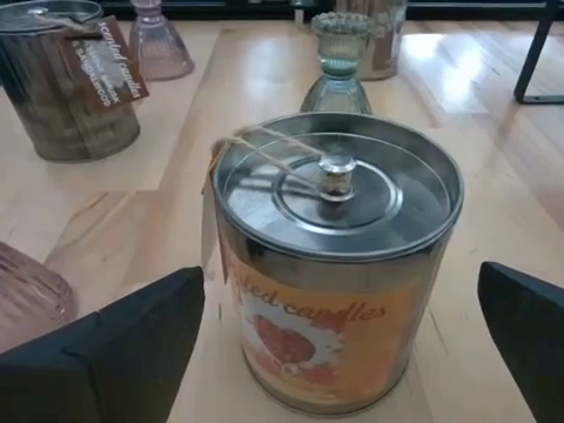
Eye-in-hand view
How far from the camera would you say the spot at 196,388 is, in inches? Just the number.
6.3
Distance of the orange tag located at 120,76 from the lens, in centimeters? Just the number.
25.3
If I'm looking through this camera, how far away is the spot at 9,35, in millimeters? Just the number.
234
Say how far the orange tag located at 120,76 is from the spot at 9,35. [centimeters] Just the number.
6.0
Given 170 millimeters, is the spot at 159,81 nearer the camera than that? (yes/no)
No
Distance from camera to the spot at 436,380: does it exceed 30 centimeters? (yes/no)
No
